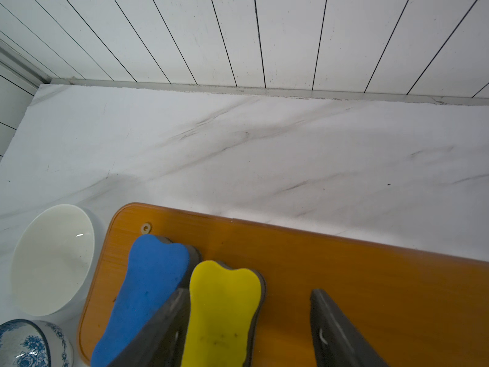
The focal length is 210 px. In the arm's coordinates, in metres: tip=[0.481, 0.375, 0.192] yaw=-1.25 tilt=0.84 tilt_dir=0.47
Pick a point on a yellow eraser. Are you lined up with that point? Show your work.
Yellow eraser: pixel (223, 318)
Going straight down, the gripper lands at: (252, 298)
Offset right in the picture: about -0.014 m
Offset up in the picture: about -0.008 m
Picture right, in the arm's axes = (cos(yaw), sin(yaw)) = (cos(-1.25), sin(-1.25)) = (0.315, -0.949)
Picture up, in the arm's axes = (-sin(yaw), cos(yaw)) = (0.949, 0.315)
Move = offset right * picture right + offset up * picture up = -0.014 * (0.315, -0.949) + (-0.008) * (0.949, 0.315) = (-0.012, 0.011) m
New position = tip + move = (0.481, 0.375) + (-0.012, 0.011) = (0.469, 0.386) m
Distance to move = sqrt((-0.012)^2 + 0.011^2) = 0.016 m
Lined up (within 0.02 m)? 0.016 < 0.02, so yes
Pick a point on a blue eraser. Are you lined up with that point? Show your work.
Blue eraser: pixel (147, 286)
Going straight down, the gripper lands at: (252, 298)
Offset right in the picture: about -0.060 m
Offset up in the picture: about 0.004 m
Picture right, in the arm's axes = (cos(yaw), sin(yaw)) = (cos(-1.25), sin(-1.25)) = (0.315, -0.949)
Picture up, in the arm's axes = (-sin(yaw), cos(yaw)) = (0.949, 0.315)
Move = offset right * picture right + offset up * picture up = -0.060 * (0.315, -0.949) + 0.004 * (0.949, 0.315) = (-0.015, 0.058) m
New position = tip + move = (0.481, 0.375) + (-0.015, 0.058) = (0.466, 0.433) m
Distance to move = sqrt((-0.015)^2 + 0.058^2) = 0.060 m
Lined up (within 0.02 m)? 0.060 >= 0.02, so no
